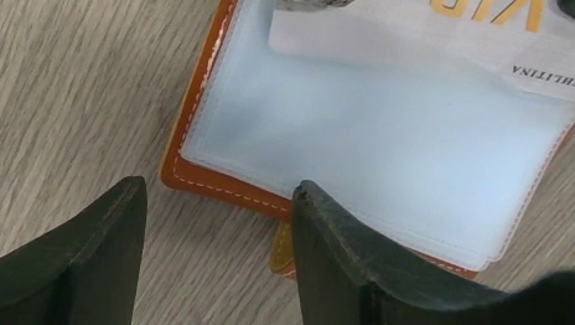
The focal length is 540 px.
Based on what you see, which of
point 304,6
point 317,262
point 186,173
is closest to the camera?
point 317,262

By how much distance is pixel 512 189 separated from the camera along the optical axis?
0.153 metres

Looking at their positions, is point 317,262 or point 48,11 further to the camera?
point 48,11

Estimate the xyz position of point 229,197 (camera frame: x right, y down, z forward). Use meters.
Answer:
(-0.017, 0.010, 0.154)

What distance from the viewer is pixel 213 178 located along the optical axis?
0.149 meters

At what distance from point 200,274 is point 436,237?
73 millimetres

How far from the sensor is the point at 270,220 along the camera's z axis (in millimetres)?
168

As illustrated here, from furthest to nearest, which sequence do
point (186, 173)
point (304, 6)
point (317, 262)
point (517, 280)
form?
point (517, 280) → point (186, 173) → point (304, 6) → point (317, 262)

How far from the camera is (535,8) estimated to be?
0.428 feet

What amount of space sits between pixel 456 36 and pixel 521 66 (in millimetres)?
19

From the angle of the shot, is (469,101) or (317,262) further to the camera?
(469,101)

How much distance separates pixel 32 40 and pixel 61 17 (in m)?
0.010

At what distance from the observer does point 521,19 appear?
132mm

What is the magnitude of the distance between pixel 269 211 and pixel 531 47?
80 mm

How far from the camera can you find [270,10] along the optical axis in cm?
13.3

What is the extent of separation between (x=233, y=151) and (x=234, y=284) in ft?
0.178

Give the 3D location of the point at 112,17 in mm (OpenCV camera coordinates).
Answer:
(-47, -38, 136)

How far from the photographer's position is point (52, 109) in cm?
14.5

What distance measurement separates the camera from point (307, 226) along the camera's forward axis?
0.118 meters

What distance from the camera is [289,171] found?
146mm

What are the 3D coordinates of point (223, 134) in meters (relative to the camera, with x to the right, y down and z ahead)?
(-0.017, -0.007, 0.142)

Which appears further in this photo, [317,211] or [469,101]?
[469,101]

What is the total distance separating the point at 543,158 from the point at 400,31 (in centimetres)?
5.5
